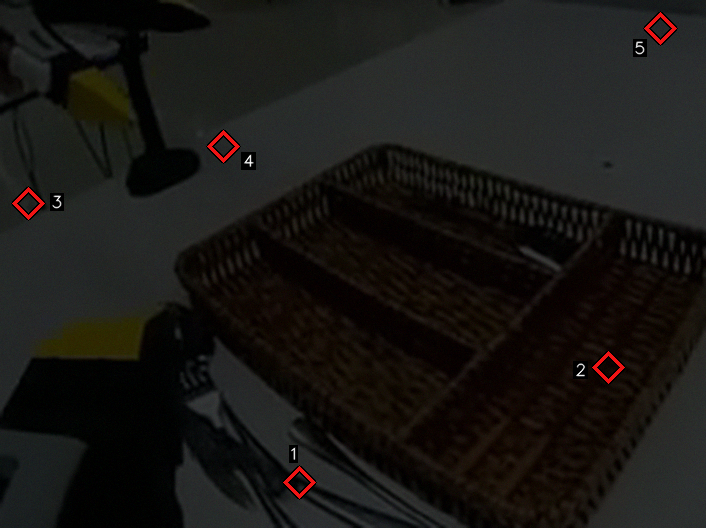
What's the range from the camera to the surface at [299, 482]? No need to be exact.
Maybe 346 millimetres.
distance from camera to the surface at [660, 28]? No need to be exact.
I'd say 851 millimetres.
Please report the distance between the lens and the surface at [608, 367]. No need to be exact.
Approximately 354 millimetres.
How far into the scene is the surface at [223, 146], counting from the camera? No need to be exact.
Depth: 760 millimetres.
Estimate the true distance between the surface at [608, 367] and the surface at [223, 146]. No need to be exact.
I'd say 574 millimetres.
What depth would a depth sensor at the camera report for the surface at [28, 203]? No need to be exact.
I'd estimate 2565 millimetres.
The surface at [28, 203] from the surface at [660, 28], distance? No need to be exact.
Looks like 2766 millimetres.
